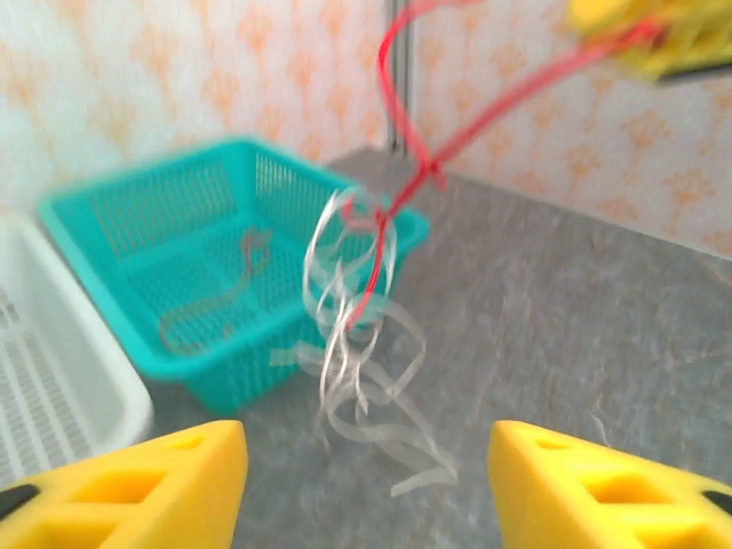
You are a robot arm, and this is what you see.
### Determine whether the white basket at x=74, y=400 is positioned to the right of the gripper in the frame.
No.

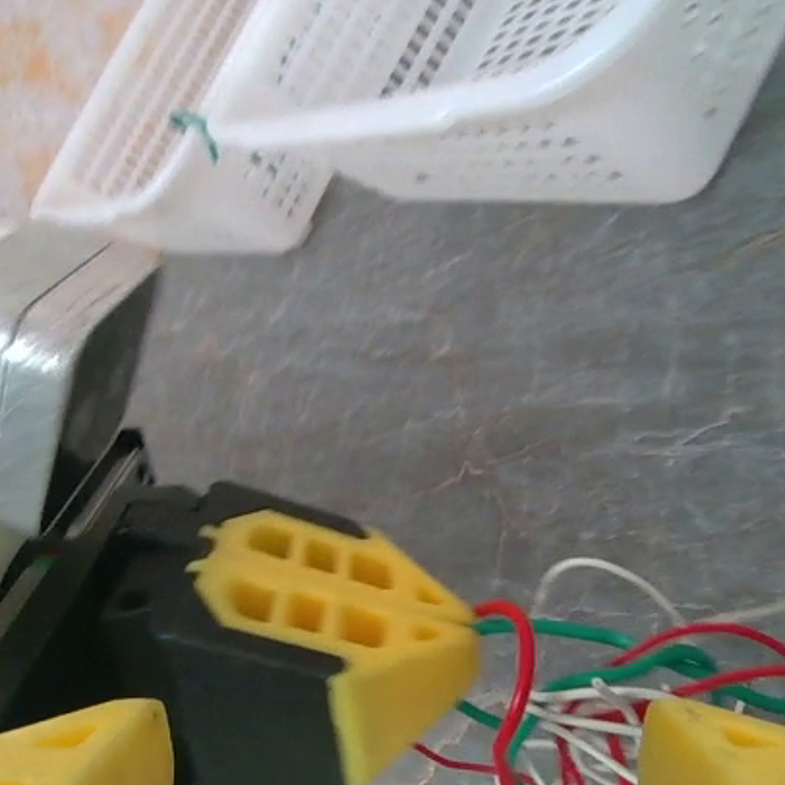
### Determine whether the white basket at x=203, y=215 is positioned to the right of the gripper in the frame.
No.

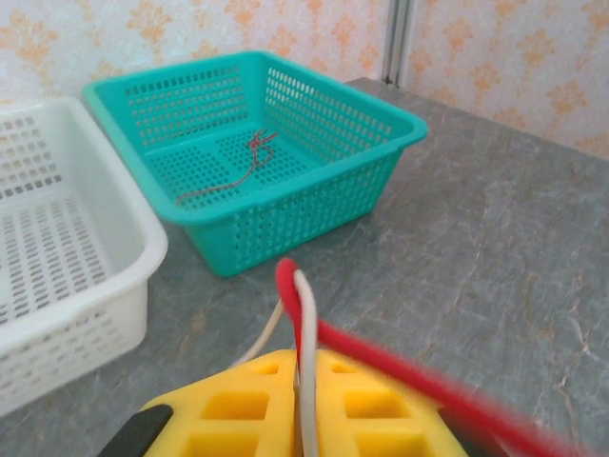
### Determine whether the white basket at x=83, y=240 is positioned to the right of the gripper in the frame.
No.

